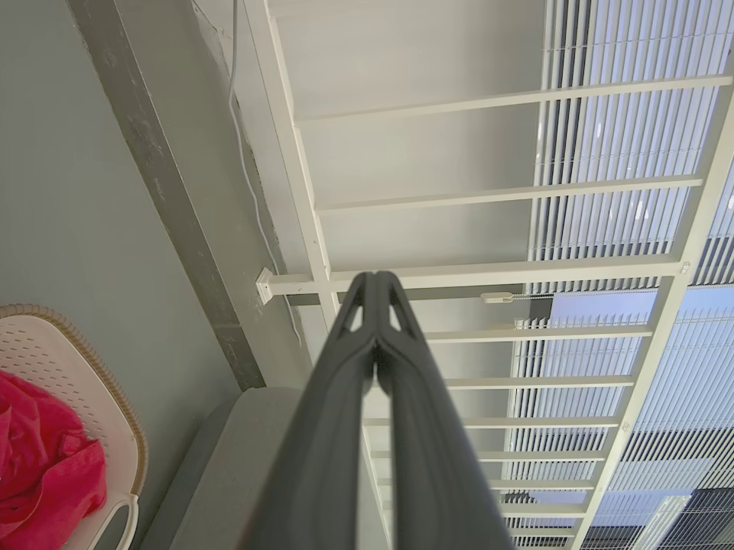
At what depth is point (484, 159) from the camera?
38.55 inches

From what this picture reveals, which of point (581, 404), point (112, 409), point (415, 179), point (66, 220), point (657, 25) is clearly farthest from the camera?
point (581, 404)

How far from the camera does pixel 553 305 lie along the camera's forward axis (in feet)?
3.44

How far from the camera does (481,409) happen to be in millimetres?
1310

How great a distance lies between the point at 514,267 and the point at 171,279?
0.74 meters

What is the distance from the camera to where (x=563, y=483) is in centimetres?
134.8

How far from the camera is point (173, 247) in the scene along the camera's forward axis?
0.73 meters

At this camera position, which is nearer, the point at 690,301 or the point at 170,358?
the point at 170,358

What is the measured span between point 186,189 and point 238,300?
278 mm

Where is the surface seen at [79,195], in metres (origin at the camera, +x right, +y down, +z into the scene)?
(-0.426, -0.118, 0.533)

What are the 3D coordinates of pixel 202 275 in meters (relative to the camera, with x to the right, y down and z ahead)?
(-0.343, 0.000, 0.777)

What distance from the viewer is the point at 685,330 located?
43.66 inches

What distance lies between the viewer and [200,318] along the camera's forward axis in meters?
0.82

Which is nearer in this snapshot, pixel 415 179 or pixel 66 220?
pixel 66 220

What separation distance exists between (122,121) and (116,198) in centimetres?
13.3

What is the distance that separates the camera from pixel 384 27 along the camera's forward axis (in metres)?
0.82

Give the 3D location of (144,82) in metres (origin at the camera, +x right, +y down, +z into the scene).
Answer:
(-0.355, -0.307, 0.569)

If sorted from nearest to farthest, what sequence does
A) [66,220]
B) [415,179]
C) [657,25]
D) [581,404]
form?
[66,220] → [657,25] → [415,179] → [581,404]

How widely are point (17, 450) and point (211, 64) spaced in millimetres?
760

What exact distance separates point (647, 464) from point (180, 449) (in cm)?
170.2

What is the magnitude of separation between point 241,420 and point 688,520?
84.79 inches

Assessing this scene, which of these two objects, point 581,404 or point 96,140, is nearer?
point 96,140

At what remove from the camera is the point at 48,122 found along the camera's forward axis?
48.5 cm
